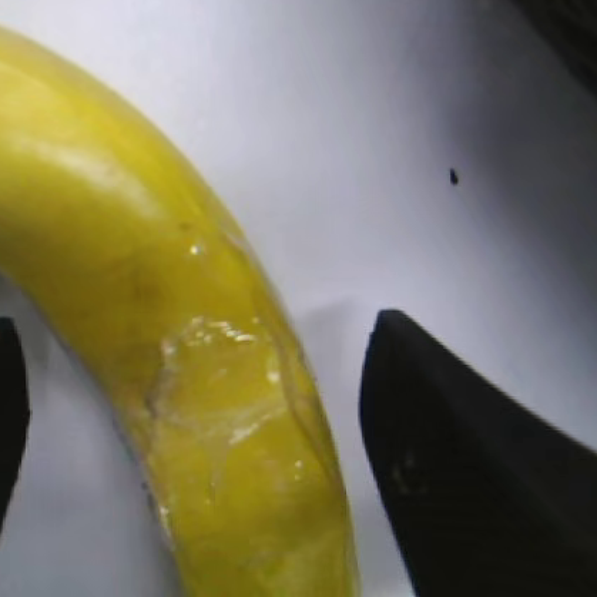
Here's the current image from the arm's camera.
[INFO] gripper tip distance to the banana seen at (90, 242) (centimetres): 4
